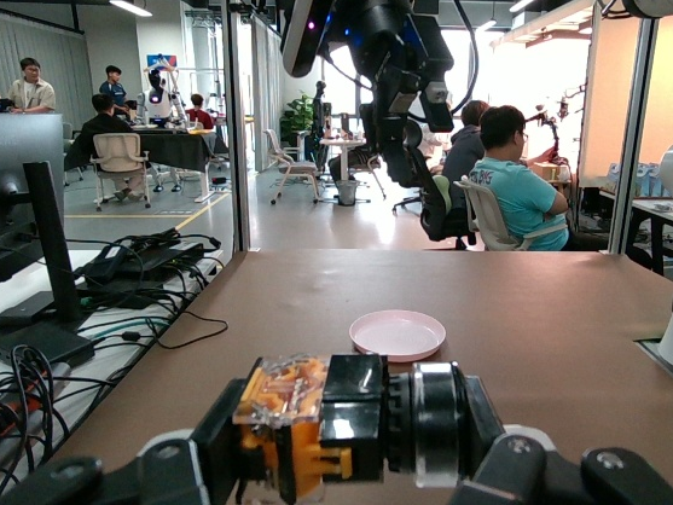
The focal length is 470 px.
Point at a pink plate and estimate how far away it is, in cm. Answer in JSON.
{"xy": [398, 335], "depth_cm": 91.0}
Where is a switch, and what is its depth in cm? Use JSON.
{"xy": [317, 414], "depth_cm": 12.7}
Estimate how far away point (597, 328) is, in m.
0.99
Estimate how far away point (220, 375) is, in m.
0.80
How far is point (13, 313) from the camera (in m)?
0.93
